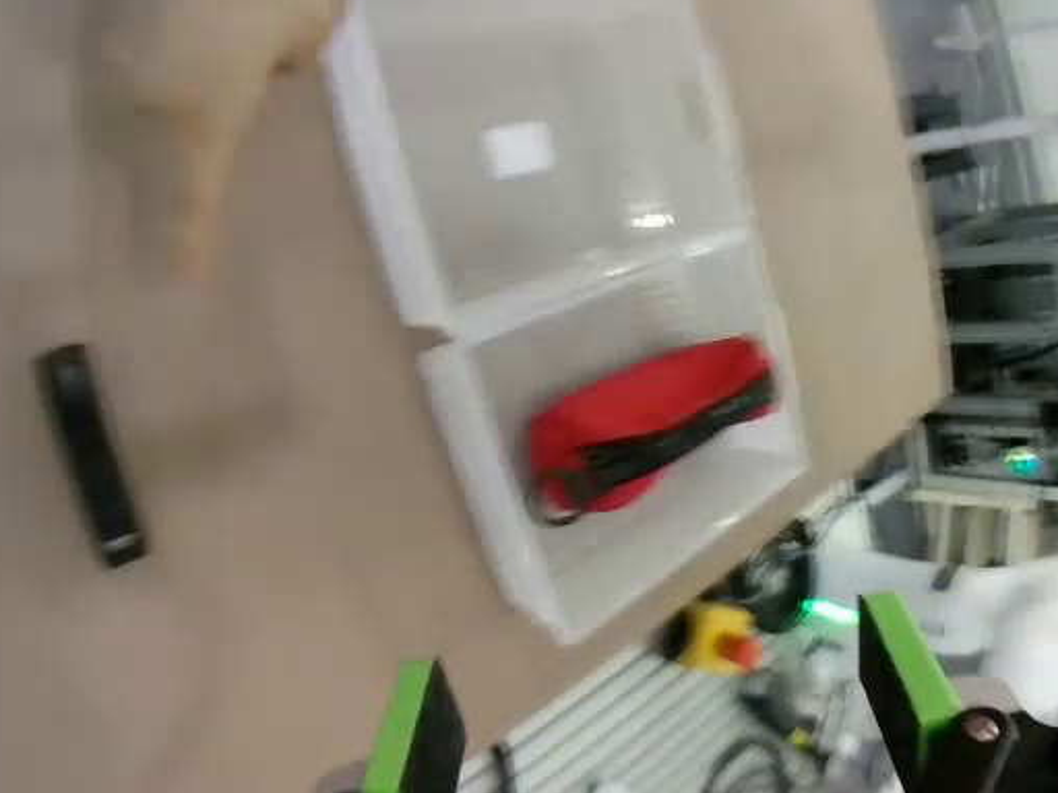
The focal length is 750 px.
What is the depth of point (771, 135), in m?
0.733
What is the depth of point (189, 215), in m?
0.362
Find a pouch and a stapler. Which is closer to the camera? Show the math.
Pouch: pixel (651, 424), depth ≈ 53.8 cm
Stapler: pixel (87, 453), depth ≈ 31.1 cm
Comparison: 31.1 < 53.8
Answer: stapler
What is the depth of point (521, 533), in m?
0.458
